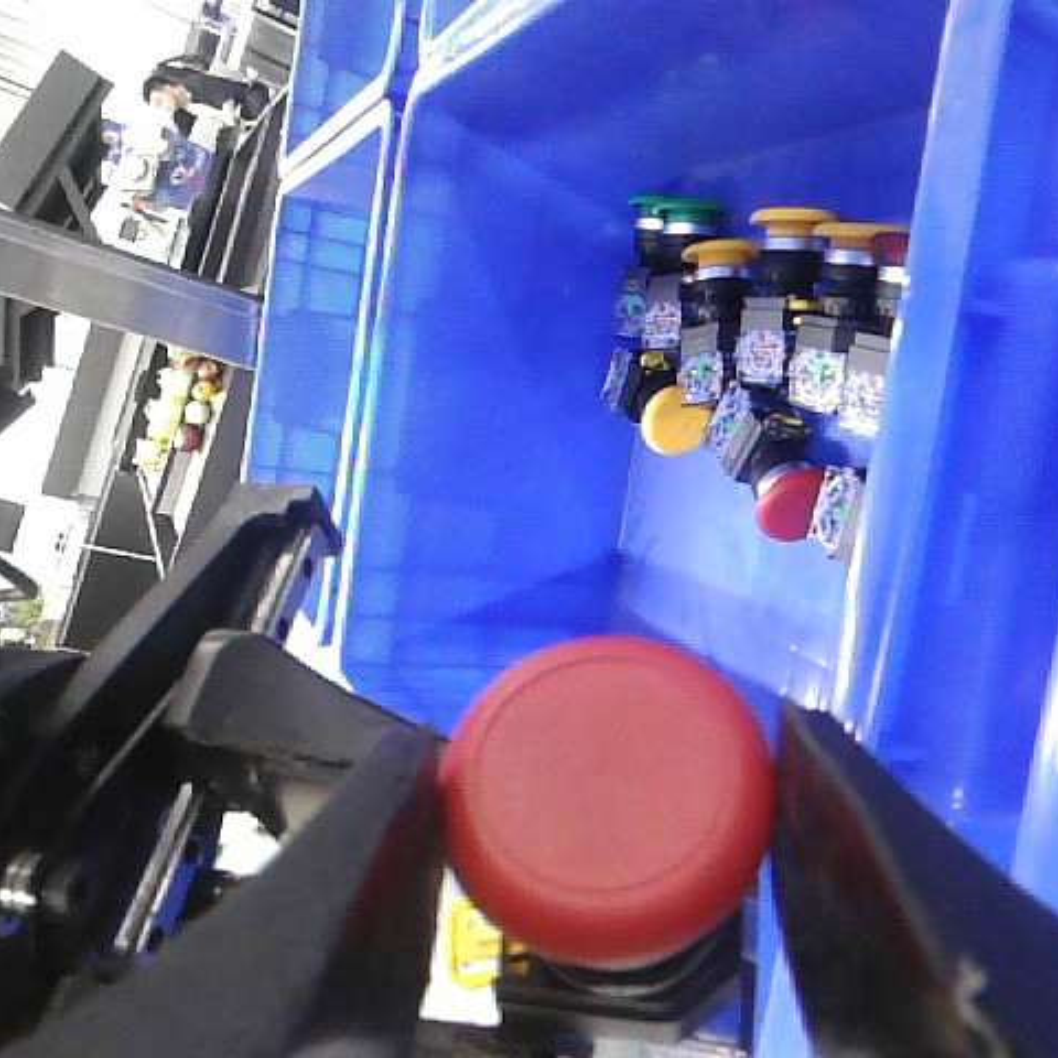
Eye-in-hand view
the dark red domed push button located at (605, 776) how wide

Best guess: 3.1 cm.

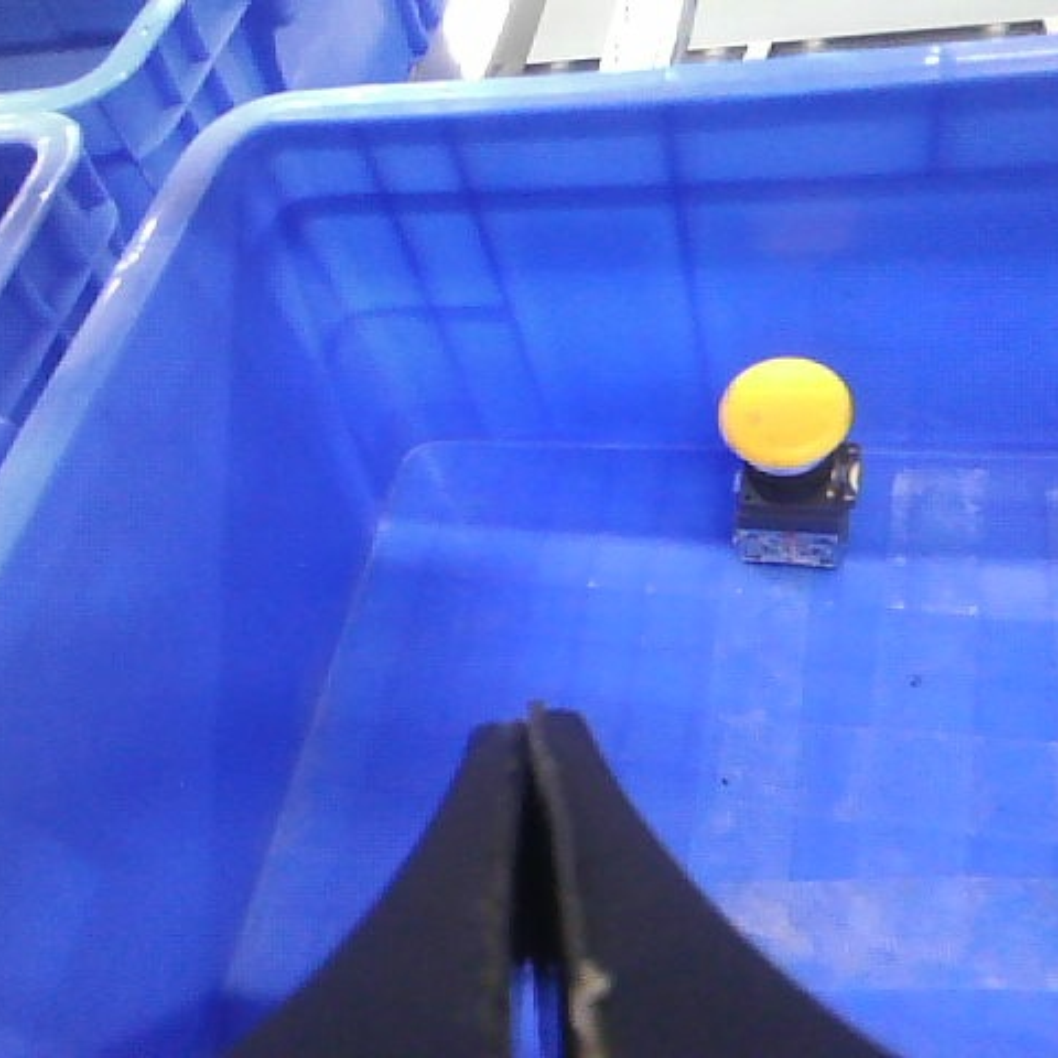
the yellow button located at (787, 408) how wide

Best guess: 3.7 cm.

